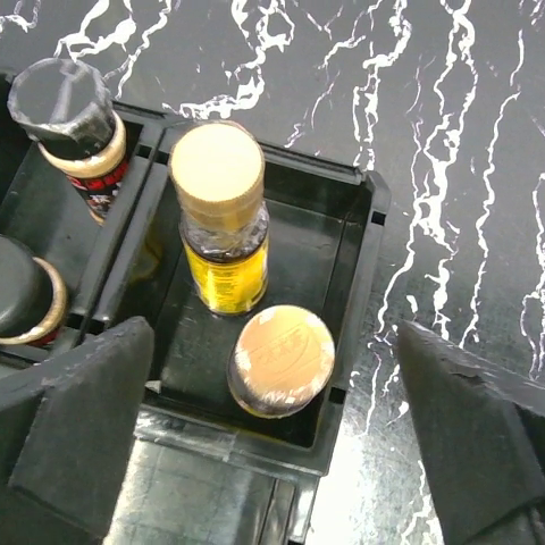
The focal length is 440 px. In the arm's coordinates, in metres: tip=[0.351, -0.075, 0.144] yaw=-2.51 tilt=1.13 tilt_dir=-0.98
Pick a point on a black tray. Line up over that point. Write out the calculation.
Black tray: at (327, 207)
Spot straight below the gripper: (276, 334)
Gap right in the picture ≈ 0.042 m
Gap up in the picture ≈ 0.101 m
Picture right, in the arm's axes = (cos(yaw), sin(yaw)) = (cos(-2.51), sin(-2.51)) = (-0.807, -0.590)
Picture up, in the arm's axes = (-sin(yaw), cos(yaw)) = (0.590, -0.807)
Move = gap right × picture right + gap up × picture up = 0.042 × (-0.807, -0.590) + 0.101 × (0.590, -0.807) = (0.026, -0.106) m
Target = tip + move = (0.351, -0.075) + (0.026, -0.106) = (0.377, -0.181) m
Length of the move = √(0.026² + (-0.106)²) = 0.109 m
Already lined up (within 0.02 m)? 0.109 ≥ 0.02, so no
